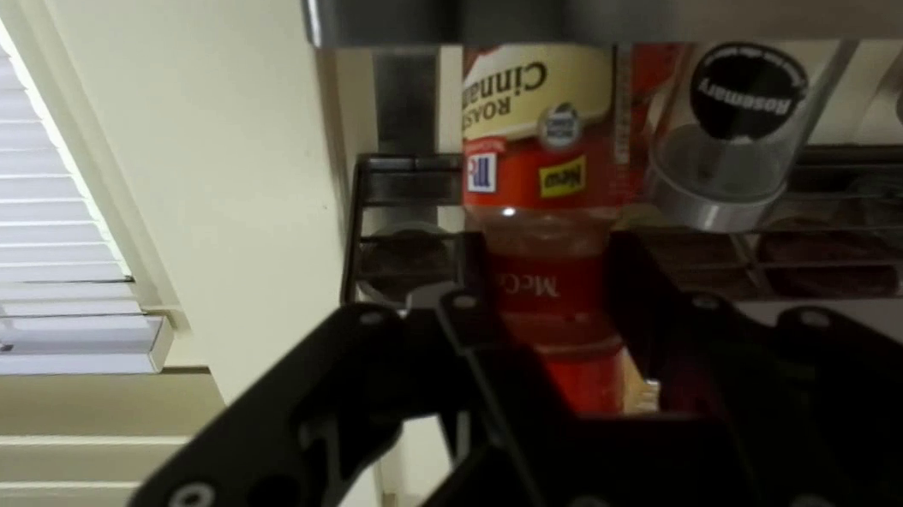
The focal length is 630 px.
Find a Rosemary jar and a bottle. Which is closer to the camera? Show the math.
Rosemary jar: pixel (732, 121), depth ≈ 17.9 cm
Bottle: pixel (539, 121), depth ≈ 15.0 cm
Compare the depths: 15.0 < 17.9
Closer to the camera: bottle
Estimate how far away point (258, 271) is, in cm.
30.1
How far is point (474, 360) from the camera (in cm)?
10.0
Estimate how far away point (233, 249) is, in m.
0.290
